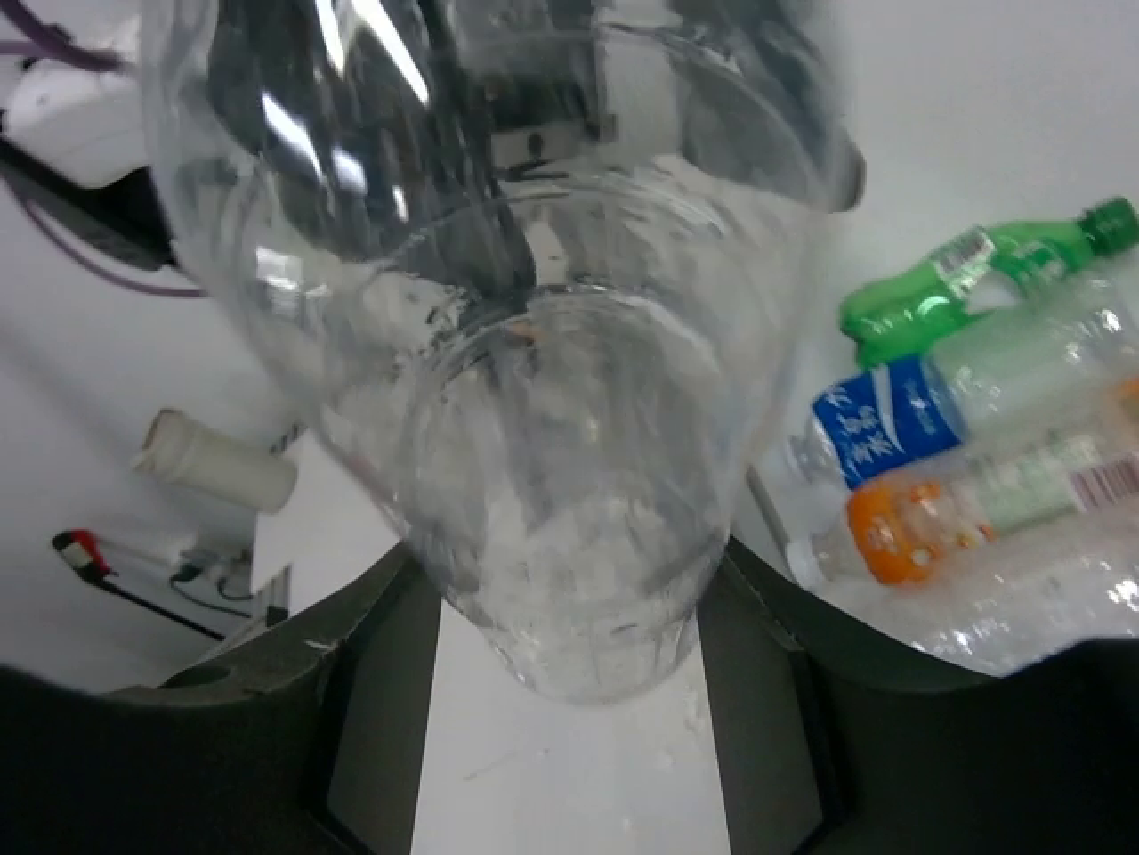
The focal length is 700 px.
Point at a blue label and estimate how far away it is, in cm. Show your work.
Position in the image: (883, 423)
Edge pixels: (831, 441), (945, 395)
Span in pixels = √((945 − 831)² + (441 − 395)²) = 123 px
Actual span ≈ 6.6 cm
Depth = focal length × actual span ÷ span in pixels = 700 × 6.6 ÷ 123 = 37.6 cm
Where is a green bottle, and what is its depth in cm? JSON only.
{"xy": [896, 316], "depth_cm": 42.5}
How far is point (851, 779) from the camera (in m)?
0.06
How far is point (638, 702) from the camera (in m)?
0.48
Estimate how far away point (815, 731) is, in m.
0.07
